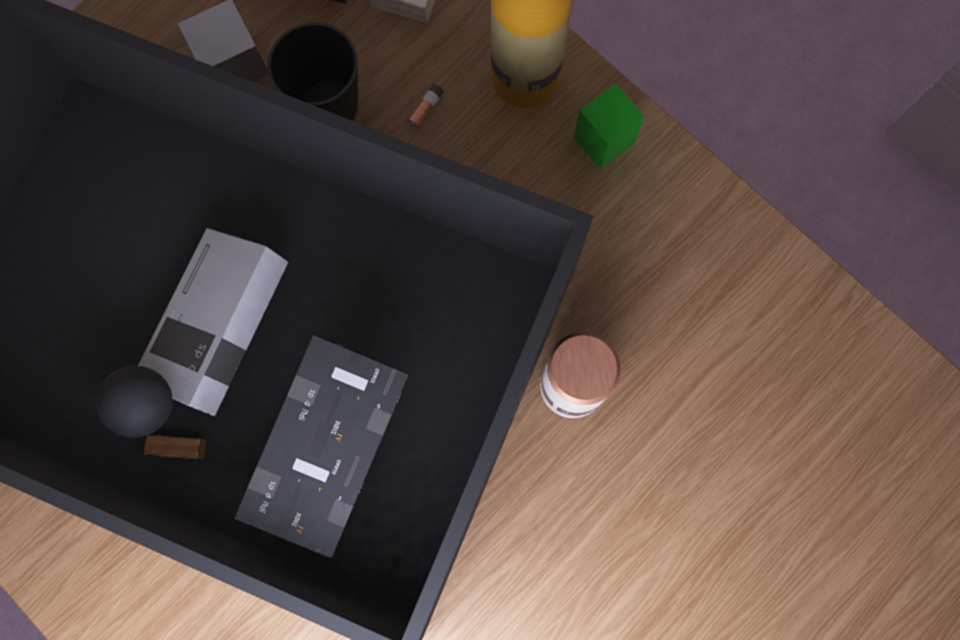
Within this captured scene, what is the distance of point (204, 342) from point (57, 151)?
29.9 cm

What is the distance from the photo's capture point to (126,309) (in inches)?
37.63

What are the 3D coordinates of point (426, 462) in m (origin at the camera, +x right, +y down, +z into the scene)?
(-0.054, 0.143, 0.920)

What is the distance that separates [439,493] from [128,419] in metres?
0.301

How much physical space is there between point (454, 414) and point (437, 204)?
21.1cm

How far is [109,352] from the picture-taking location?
947 millimetres

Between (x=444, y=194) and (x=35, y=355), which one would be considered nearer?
(x=444, y=194)

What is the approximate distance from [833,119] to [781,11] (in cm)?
25.4

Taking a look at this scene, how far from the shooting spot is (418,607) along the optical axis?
731mm

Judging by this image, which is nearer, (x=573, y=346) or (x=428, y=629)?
(x=573, y=346)

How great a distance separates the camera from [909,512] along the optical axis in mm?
907

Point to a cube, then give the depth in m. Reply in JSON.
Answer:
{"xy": [223, 41], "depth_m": 0.954}

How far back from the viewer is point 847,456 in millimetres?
919

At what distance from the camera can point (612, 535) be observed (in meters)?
0.906

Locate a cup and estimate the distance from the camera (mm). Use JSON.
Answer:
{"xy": [316, 68], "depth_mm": 982}

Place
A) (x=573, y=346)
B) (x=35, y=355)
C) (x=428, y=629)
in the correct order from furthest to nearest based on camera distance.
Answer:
(x=35, y=355)
(x=428, y=629)
(x=573, y=346)

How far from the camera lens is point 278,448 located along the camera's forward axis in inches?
31.74

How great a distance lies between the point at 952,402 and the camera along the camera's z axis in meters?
0.929

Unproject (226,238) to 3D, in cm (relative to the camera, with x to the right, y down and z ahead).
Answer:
(-25.4, -8.2, 92.1)
